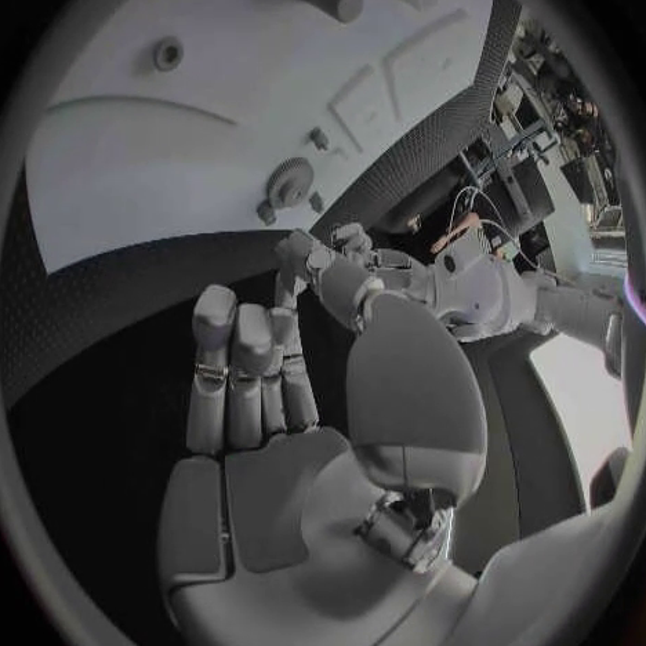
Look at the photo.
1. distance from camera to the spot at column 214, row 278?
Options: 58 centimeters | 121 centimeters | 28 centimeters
28 centimeters
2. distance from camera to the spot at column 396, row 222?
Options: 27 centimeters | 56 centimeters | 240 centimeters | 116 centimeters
116 centimeters
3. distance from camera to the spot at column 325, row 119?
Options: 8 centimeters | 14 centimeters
14 centimeters
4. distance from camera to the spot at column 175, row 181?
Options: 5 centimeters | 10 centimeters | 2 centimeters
10 centimeters
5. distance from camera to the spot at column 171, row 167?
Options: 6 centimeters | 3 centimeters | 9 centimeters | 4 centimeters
9 centimeters
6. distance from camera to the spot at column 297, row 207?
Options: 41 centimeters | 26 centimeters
26 centimeters
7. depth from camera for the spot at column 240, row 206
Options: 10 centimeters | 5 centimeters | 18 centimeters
18 centimeters
